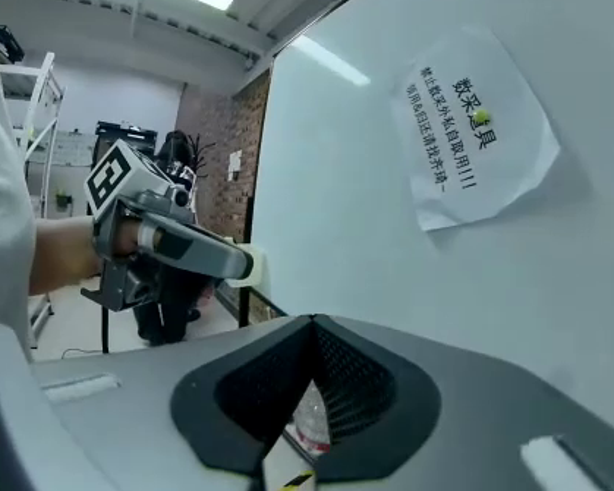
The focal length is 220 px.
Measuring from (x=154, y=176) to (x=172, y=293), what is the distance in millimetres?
124

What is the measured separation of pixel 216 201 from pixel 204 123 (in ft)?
5.41

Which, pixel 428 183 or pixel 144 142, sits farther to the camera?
pixel 144 142

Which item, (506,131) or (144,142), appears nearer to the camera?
(506,131)

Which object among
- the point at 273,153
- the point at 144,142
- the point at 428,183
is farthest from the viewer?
the point at 144,142

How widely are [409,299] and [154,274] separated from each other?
34.2 centimetres

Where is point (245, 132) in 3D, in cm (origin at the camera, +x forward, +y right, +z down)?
(197.2, -62.3, -109.9)

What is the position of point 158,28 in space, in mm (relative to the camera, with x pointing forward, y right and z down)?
(1358, -1562, -2108)

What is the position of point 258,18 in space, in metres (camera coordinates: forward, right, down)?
(1.414, -0.493, -2.099)

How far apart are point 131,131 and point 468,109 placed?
24.618 ft

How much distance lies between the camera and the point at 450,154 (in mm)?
262

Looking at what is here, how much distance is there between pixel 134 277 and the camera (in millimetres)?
191

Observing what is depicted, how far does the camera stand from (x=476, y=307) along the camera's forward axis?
24.8cm

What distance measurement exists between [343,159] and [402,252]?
8.69 inches

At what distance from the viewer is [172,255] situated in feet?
0.59

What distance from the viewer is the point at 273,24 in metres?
1.48

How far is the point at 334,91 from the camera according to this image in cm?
43.0

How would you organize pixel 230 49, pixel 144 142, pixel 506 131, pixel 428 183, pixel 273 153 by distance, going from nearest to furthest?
pixel 506 131 < pixel 428 183 < pixel 273 153 < pixel 230 49 < pixel 144 142

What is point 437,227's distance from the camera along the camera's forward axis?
287mm

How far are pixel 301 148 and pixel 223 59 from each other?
95.03 inches

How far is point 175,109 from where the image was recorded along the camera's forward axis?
5.17 m

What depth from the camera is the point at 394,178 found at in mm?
336

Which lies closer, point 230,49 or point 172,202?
point 172,202
